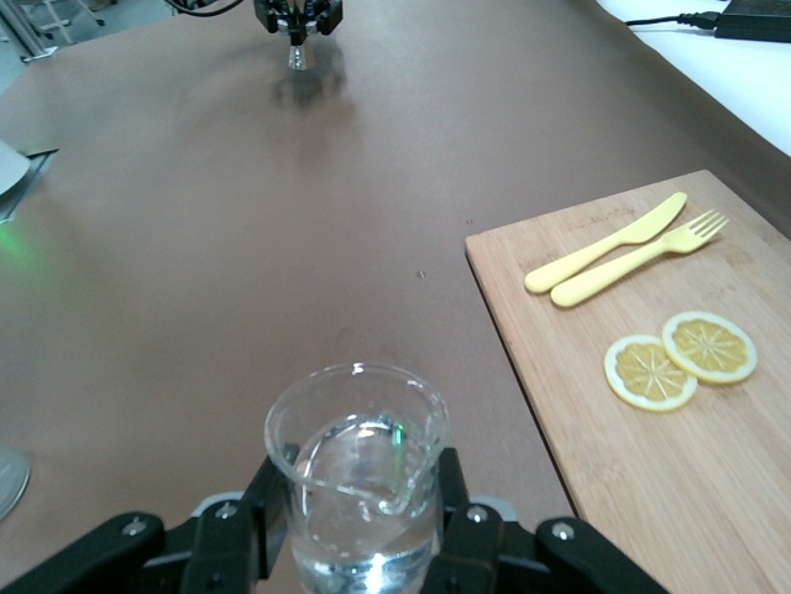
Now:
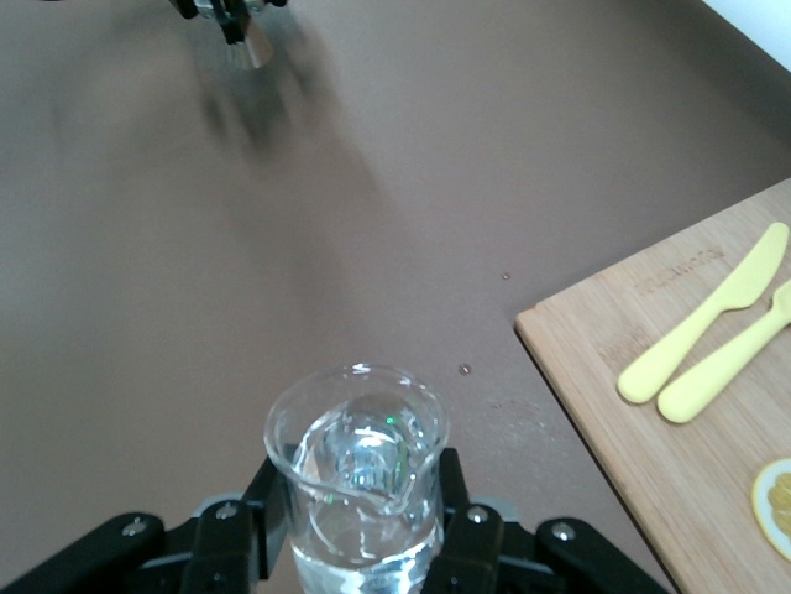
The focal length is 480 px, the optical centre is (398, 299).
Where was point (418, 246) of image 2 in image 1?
[412, 201]
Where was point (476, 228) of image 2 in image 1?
[457, 192]
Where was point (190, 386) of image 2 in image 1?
[228, 269]
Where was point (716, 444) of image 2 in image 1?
[589, 324]
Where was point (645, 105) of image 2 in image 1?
[610, 127]
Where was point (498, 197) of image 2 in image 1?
[480, 175]
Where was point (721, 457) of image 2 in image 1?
[590, 332]
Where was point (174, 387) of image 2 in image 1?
[217, 269]
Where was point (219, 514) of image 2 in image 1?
on the gripper
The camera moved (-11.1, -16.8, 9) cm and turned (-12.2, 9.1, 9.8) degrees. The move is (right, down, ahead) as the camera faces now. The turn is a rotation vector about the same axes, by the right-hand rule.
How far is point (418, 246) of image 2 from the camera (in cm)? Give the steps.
Match in image 1: (412, 201)
Lens distortion: small
Corrected for the turn = (412, 201) rotated by (12.2, -9.1, -9.8) degrees = (306, 92)
Disparity in y = 92 - 246 = -154 px
Pixels from centre = 92 - 299 = -207 px
Depth = (focal length × move down - pixels from centre × move ahead) / disparity = (480 × (-16.8) - (-207) × 9) / (-154) = (-8064 - (-1863)) / (-154) = -6201 / (-154) = 40.3 cm
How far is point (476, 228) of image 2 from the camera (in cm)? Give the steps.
Match in image 1: (457, 192)
Lens distortion: small
Corrected for the turn = (457, 192) rotated by (12.2, -9.1, -9.8) degrees = (352, 76)
Disparity in y = 76 - 228 = -152 px
Pixels from centre = 76 - 299 = -223 px
Depth = (focal length × move down - pixels from centre × move ahead) / disparity = (480 × (-16.8) - (-223) × 9) / (-152) = (-8064 - (-2007)) / (-152) = -6057 / (-152) = 39.8 cm
